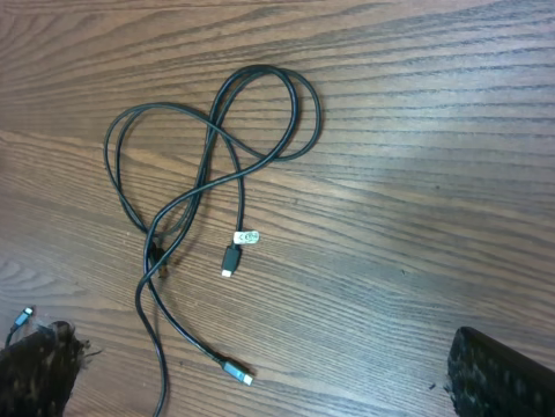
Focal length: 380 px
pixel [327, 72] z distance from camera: 10.4 inches
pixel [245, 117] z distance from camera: 11.6 inches
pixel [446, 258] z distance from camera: 9.9 inches
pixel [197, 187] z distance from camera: 12.4 inches
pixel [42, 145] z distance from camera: 15.8 inches
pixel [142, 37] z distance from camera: 12.8 inches
